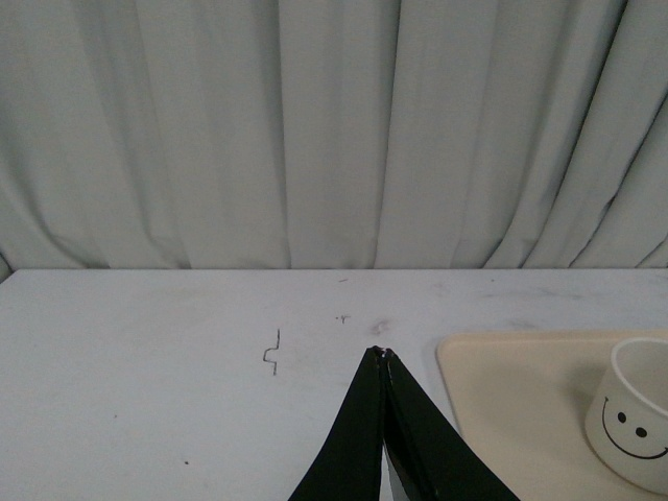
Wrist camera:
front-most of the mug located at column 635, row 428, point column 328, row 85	The mug located at column 635, row 428
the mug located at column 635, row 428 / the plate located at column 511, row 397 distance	0.111 m
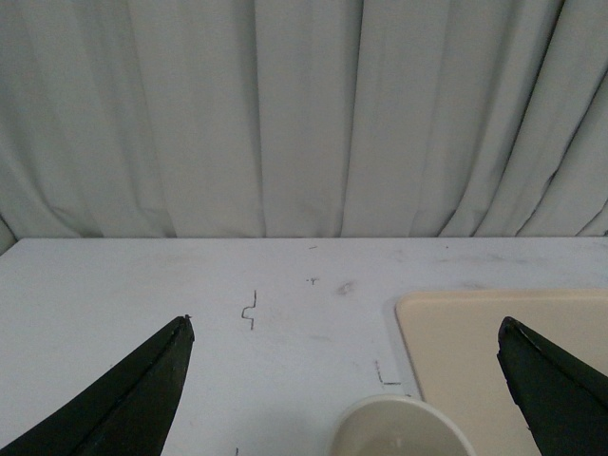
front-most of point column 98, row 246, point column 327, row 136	Point column 327, row 136
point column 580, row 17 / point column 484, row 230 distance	0.299 m
